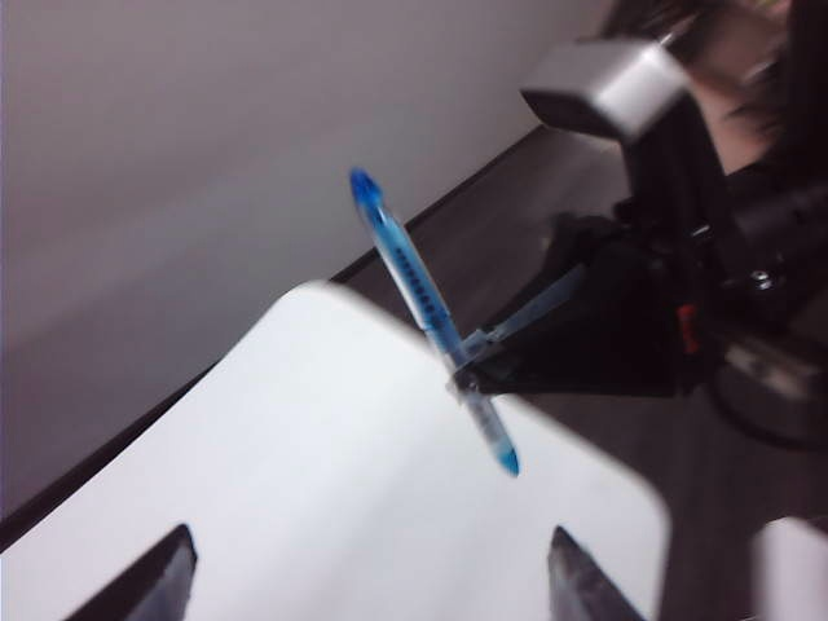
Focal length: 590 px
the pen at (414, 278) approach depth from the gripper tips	5 inches
